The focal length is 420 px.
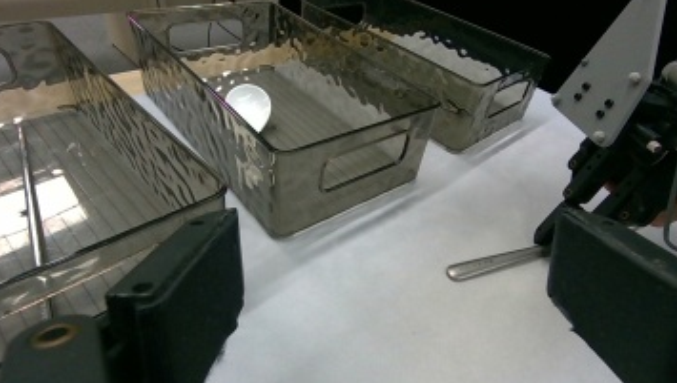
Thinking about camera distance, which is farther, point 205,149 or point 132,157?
point 205,149

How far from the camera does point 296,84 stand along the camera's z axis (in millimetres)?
483

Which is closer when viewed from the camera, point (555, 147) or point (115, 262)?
point (115, 262)

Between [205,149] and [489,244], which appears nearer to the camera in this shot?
[489,244]

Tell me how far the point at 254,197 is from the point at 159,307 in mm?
236

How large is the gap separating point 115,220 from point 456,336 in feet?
0.785

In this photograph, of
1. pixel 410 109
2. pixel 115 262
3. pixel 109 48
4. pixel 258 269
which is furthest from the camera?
pixel 109 48

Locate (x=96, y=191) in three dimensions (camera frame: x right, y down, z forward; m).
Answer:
(-0.175, 0.000, 0.310)

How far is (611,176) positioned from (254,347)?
263mm

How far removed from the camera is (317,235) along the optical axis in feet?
1.000

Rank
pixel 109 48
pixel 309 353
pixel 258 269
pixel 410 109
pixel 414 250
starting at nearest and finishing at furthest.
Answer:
pixel 309 353 → pixel 258 269 → pixel 414 250 → pixel 410 109 → pixel 109 48

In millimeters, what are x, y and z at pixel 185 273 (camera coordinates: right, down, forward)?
(-26, 14, 72)

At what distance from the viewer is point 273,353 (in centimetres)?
23.0

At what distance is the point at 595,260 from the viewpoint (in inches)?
3.03

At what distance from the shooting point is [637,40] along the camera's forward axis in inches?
8.36

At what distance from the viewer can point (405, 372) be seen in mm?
229

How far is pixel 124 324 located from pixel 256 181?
22.5cm

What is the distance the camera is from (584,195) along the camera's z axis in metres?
0.293

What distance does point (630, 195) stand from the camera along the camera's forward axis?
25.3cm

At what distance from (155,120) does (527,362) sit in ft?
0.886

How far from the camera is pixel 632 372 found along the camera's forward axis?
6.8cm

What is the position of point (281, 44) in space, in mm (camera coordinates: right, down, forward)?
(-65, -168, 483)

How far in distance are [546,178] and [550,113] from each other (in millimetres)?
159
